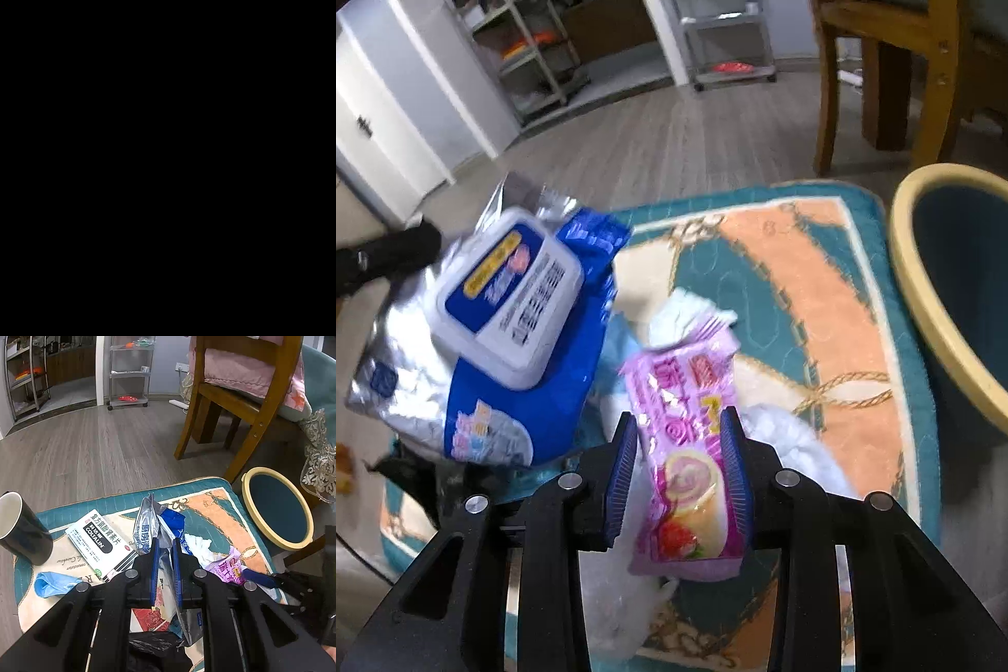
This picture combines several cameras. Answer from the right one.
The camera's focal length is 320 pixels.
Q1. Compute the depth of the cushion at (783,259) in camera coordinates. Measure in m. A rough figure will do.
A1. 0.21 m

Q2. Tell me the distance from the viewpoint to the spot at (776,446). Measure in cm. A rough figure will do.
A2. 14 cm

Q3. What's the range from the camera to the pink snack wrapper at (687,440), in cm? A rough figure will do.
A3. 13 cm

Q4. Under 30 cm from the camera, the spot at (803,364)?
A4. yep

